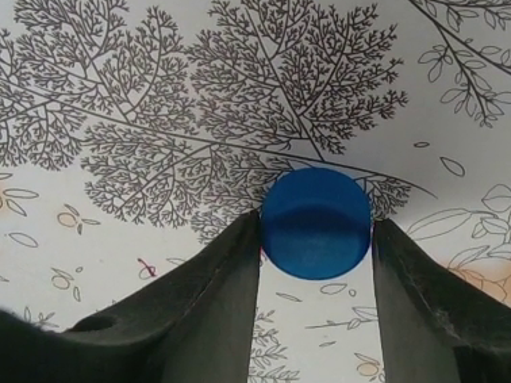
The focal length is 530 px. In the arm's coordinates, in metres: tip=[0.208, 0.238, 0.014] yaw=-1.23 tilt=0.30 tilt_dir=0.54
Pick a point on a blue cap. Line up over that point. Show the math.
Blue cap: at (317, 222)
Where the gripper would land: (315, 227)
Error right in the image ≈ 0.001 m
Error up in the image ≈ 0.010 m
Image right, in the arm's axes = (cos(yaw), sin(yaw)) = (cos(-1.23), sin(-1.23)) = (0.334, -0.942)
Image up, in the arm's axes = (-sin(yaw), cos(yaw)) = (0.942, 0.334)
Move = error right * image right + error up * image up = 0.001 * (0.334, -0.942) + 0.010 * (0.942, 0.334) = (0.010, 0.002) m
New position = tip + move = (0.208, 0.238) + (0.010, 0.002) = (0.218, 0.240) m
Distance to move = sqrt(0.010^2 + 0.002^2) = 0.010 m
Lined up to begin with (within 0.02 m)? 0.010 < 0.02, so yes
